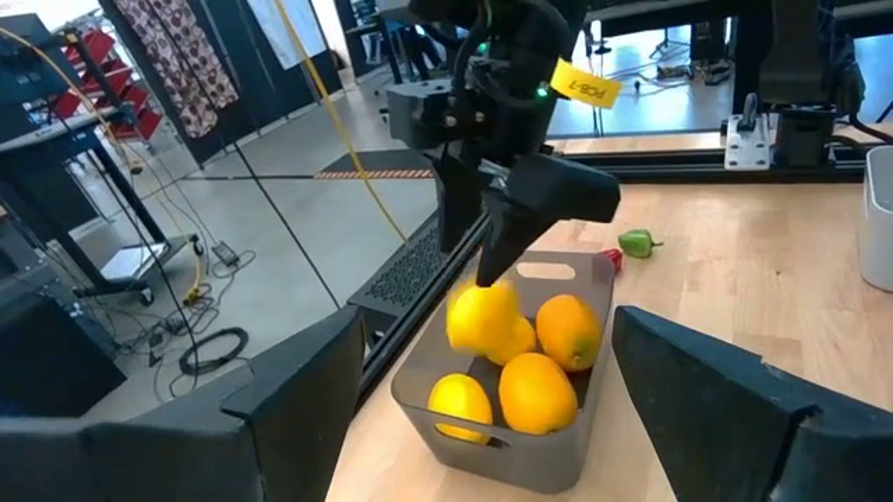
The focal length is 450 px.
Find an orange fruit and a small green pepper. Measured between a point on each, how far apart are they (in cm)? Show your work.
Orange fruit: pixel (568, 326), depth ≈ 37.4 cm
Small green pepper: pixel (636, 243), depth ≈ 50.7 cm
Gap across the image ≈ 13.4 cm
Depth gap = 50.7 - 37.4 = 13.3 cm
Distance = √(gap across the image² + depth gap²) = √(13.4² + 13.3²) = 18.9 cm
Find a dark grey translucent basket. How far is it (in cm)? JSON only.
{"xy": [535, 462], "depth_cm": 29.6}
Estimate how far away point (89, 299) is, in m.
2.60
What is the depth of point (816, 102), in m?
0.50
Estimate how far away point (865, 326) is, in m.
0.36
